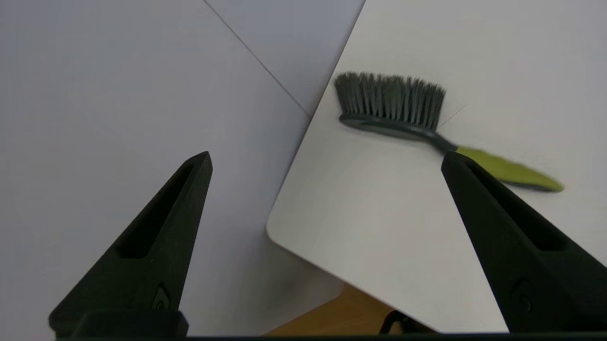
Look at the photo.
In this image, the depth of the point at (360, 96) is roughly 40.9 centimetres.
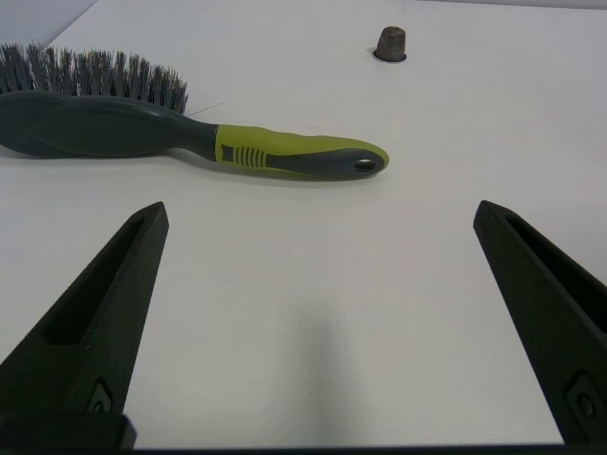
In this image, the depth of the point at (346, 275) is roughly 22.6 centimetres.
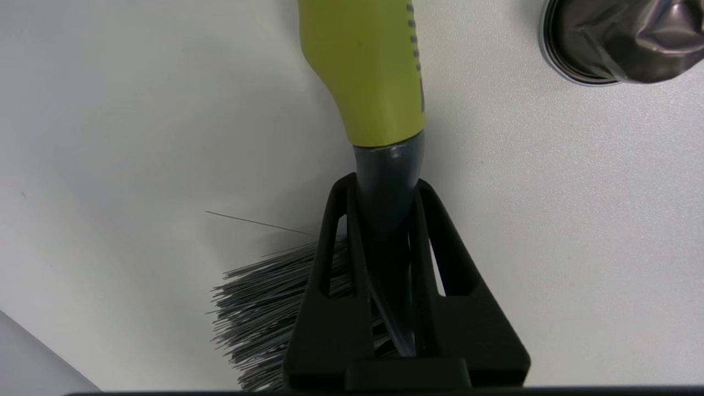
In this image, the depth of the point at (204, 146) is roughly 14.0 centimetres.
